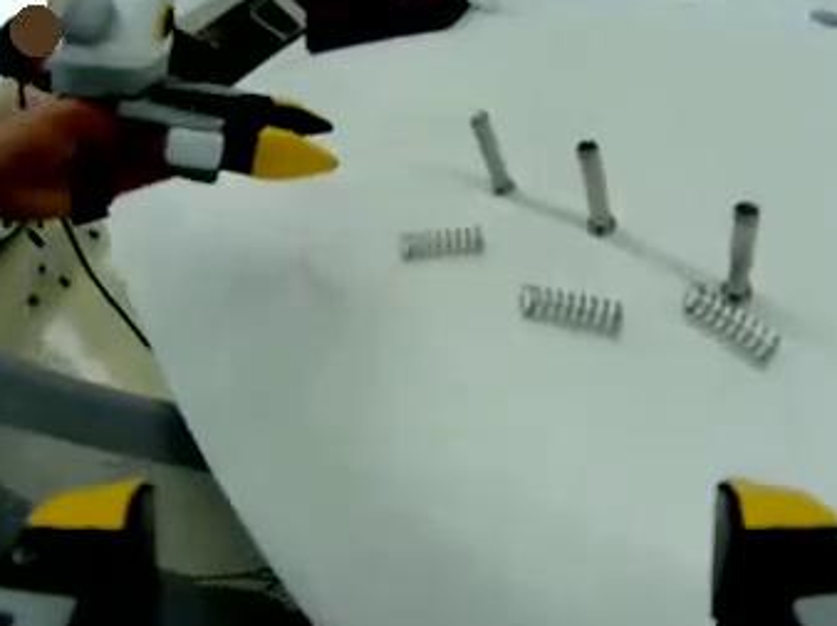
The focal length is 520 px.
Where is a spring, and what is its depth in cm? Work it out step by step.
Pixel: (546, 303)
Edge pixels: (521, 298), (623, 320)
Apparent size = sqrt((623 - 521)^2 + (320 - 298)^2) = 104 px
Physical size: about 5.2 cm
Depth = focal length * physical size / apparent size = 520 * 5.2 / 104 = 26.0 cm
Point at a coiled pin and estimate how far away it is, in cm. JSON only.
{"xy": [706, 303], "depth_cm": 22.4}
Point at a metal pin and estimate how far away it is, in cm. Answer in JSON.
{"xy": [602, 221], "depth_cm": 27.7}
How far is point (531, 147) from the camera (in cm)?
35.9
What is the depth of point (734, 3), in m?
0.41
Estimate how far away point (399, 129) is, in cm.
43.7
